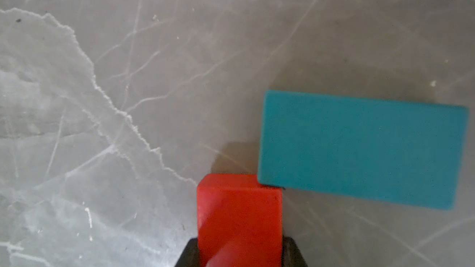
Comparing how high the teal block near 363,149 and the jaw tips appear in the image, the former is higher.
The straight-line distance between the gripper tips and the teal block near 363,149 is 5.9cm.
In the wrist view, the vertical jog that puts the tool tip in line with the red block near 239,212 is 2.6cm up.
